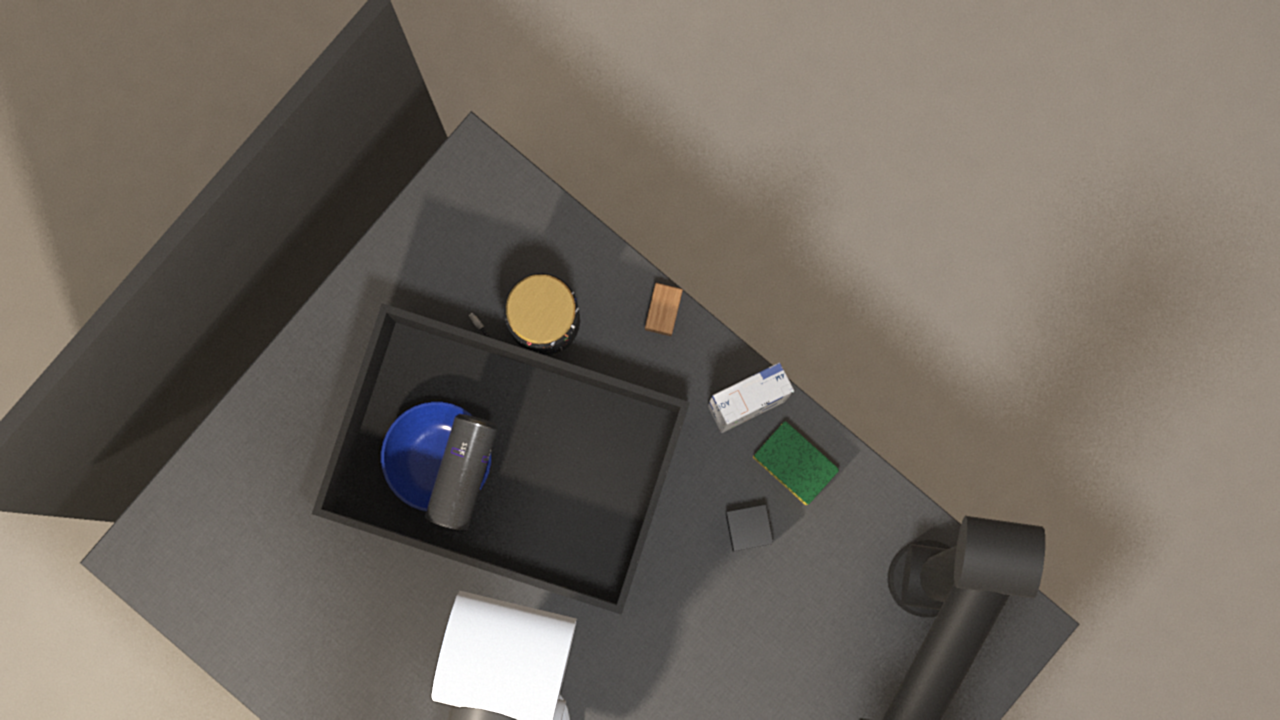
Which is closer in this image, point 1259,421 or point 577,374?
point 577,374

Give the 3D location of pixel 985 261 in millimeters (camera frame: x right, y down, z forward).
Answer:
(550, -157, 3953)

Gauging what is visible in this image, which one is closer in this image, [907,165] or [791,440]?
[791,440]

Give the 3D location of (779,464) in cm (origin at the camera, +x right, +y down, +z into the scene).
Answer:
(16.8, 12.6, 299.2)

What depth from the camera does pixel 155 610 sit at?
3.004 metres

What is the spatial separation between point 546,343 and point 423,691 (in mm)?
454

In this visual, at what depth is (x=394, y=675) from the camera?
9.837ft

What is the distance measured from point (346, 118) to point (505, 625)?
3.375ft

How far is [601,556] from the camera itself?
300.9 cm

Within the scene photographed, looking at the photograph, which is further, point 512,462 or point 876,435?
point 876,435

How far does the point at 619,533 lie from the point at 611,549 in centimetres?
2.2

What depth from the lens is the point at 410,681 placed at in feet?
9.835

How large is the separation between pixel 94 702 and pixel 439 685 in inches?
72.67

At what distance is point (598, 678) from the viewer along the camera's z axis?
2999 millimetres

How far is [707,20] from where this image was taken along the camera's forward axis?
3984 millimetres

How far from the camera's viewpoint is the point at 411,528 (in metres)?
3.010

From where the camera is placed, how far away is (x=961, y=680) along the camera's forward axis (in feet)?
8.226

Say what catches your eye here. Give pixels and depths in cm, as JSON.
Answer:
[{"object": "box", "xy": [750, 397], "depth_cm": 284.7}, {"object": "can", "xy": [461, 473], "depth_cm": 291.9}]
